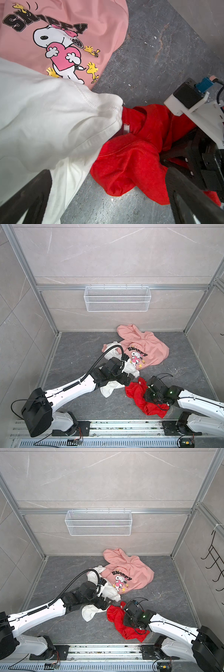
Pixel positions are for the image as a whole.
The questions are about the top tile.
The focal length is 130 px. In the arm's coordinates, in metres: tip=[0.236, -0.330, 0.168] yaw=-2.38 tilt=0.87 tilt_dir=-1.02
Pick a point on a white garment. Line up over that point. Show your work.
White garment: pixel (8, 116)
Spot straight below the gripper: (89, 169)
Offset right in the image ≈ -0.105 m
Offset up in the image ≈ 0.057 m
Image right, in the arm's axes = (cos(yaw), sin(yaw)) = (cos(-2.38), sin(-2.38)) = (-0.724, -0.690)
Image up, in the arm's axes = (-sin(yaw), cos(yaw)) = (0.690, -0.724)
Move = offset right × image right + offset up × image up = -0.105 × (-0.724, -0.690) + 0.057 × (0.690, -0.724) = (0.115, 0.031) m
New position = tip + move = (0.236, -0.330) + (0.115, 0.031) = (0.351, -0.299) m
Length of the move = √(0.115² + 0.031²) = 0.119 m
Already lined up (within 0.02 m)? 0.119 ≥ 0.02, so no
